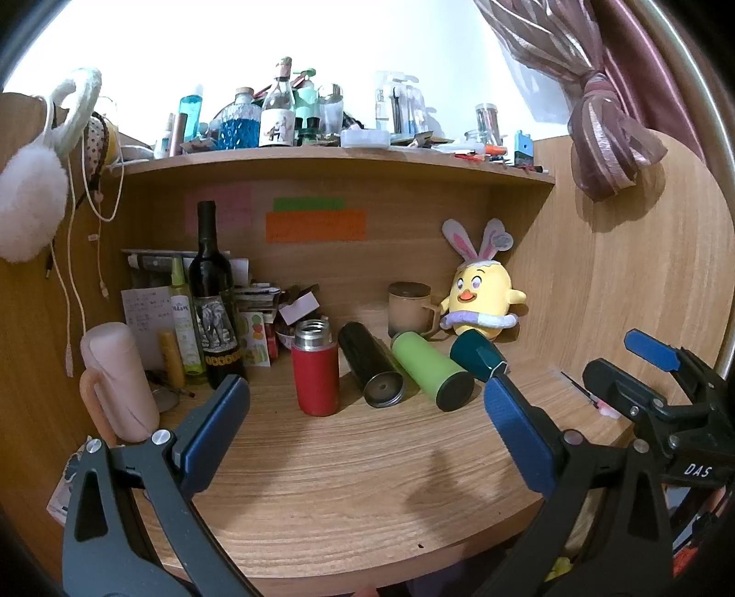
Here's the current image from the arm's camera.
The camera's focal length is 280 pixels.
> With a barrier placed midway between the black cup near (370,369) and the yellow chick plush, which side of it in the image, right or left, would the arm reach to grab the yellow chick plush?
right
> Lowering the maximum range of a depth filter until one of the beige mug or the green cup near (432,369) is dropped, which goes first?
the beige mug
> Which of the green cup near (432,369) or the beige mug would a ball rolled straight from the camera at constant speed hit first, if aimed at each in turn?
the green cup
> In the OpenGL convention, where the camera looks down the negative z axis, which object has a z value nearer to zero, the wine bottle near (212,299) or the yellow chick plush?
the wine bottle
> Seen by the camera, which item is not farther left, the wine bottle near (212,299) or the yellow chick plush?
the yellow chick plush
